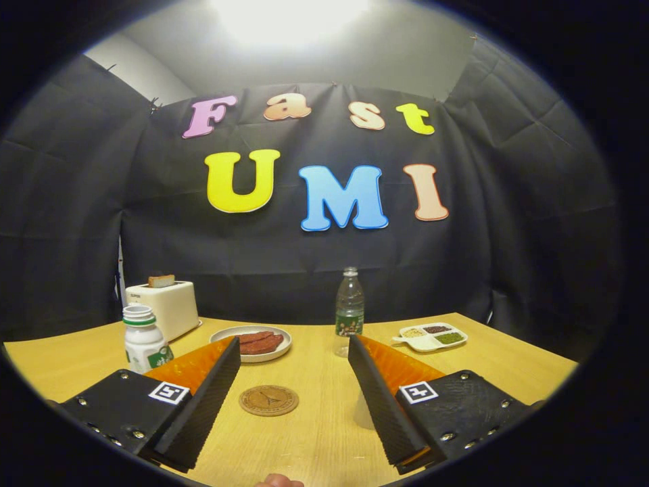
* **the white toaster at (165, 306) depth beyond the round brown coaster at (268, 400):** 17.7 cm
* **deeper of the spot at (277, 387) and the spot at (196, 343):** the spot at (196, 343)
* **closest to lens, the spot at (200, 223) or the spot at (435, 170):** the spot at (200, 223)
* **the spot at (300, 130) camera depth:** 90.6 cm
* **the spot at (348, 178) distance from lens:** 90.1 cm
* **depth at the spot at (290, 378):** 32.0 cm
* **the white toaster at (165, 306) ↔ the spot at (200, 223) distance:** 48.2 cm
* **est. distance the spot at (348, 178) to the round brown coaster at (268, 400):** 89.7 cm
